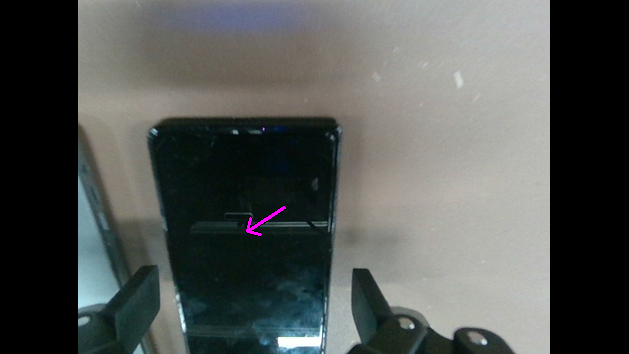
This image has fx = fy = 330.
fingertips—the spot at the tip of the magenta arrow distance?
roughly 1.8 inches
